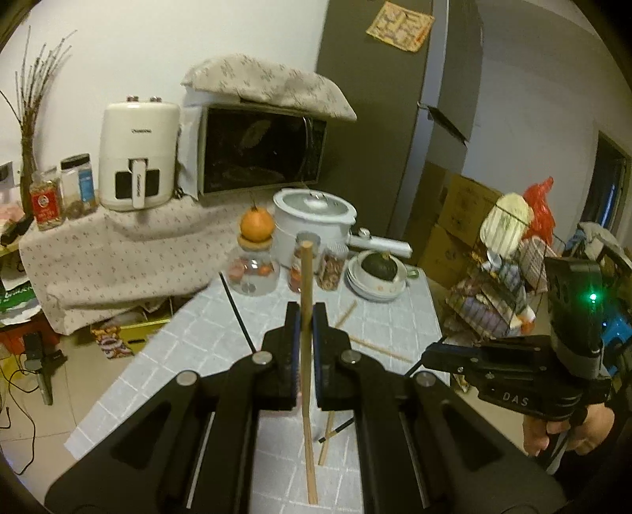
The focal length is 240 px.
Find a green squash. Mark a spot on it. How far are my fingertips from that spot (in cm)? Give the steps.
Where the fingertips would meet: at (305, 312), depth ≈ 13.1 cm
Green squash: at (378, 265), depth ≈ 60.0 cm
Ahead = object depth - fingertip depth = 60.0 - 13.1 = 46.9 cm
Right of the fingertips ≈ 18.6 cm
Down from the fingertips ≈ 0.6 cm
Distance = √(ahead² + right² + down²) = √(46.9² + 18.6² + 0.6²) = 50.5 cm
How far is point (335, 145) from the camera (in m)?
0.991
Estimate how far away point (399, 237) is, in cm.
89.2
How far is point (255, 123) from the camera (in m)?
0.599
